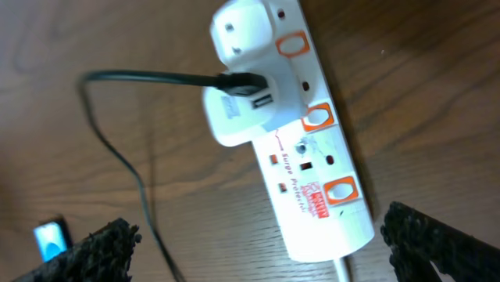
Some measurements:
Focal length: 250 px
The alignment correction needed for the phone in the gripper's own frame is 28.7 centimeters to the left and 21.2 centimeters down.
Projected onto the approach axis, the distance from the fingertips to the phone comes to 20.0 centimeters.
